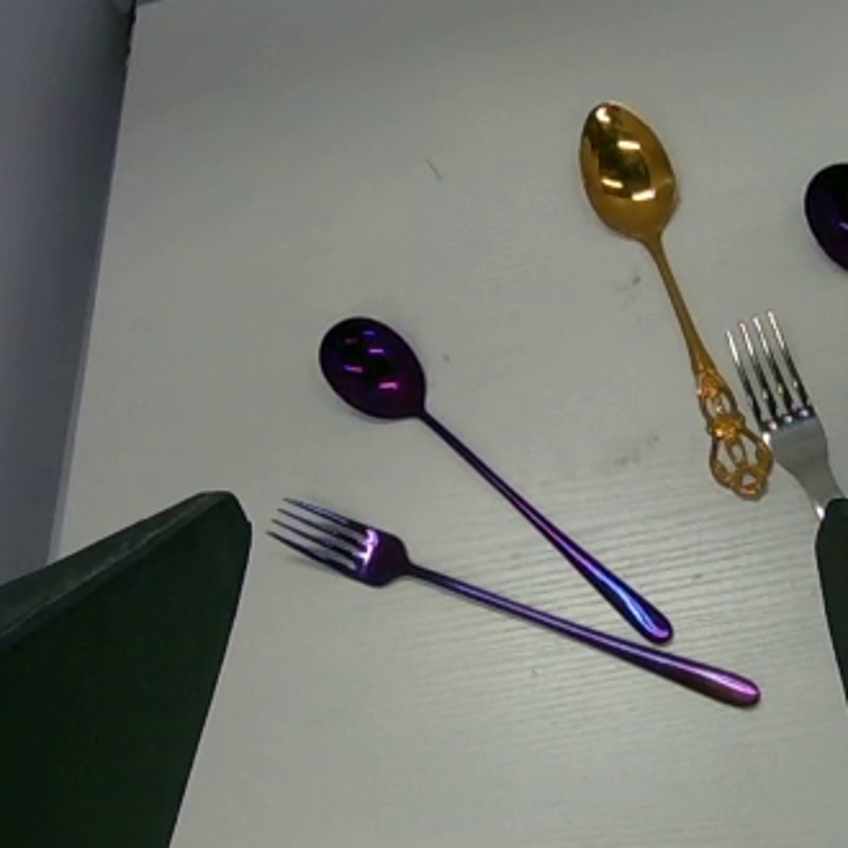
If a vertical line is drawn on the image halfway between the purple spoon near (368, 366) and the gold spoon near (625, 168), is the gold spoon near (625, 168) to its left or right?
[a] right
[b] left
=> a
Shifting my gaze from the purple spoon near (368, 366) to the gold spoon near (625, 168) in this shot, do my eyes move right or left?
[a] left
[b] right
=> b
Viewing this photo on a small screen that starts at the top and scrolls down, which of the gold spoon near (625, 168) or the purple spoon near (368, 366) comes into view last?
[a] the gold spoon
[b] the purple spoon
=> b
